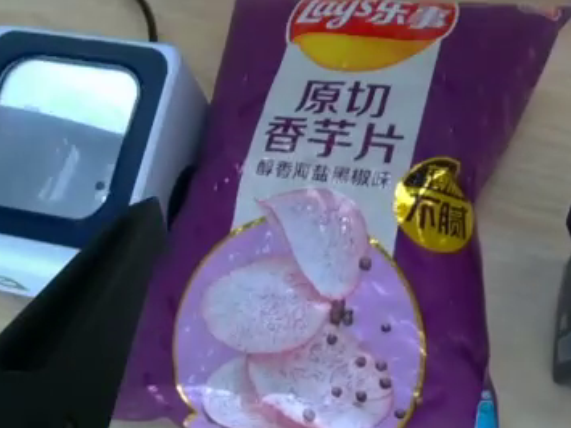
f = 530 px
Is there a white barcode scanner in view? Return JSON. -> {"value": true}
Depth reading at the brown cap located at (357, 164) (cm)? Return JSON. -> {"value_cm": null}
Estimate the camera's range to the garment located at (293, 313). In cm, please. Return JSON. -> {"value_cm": null}
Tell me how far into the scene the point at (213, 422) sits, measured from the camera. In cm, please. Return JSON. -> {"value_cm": 19.8}
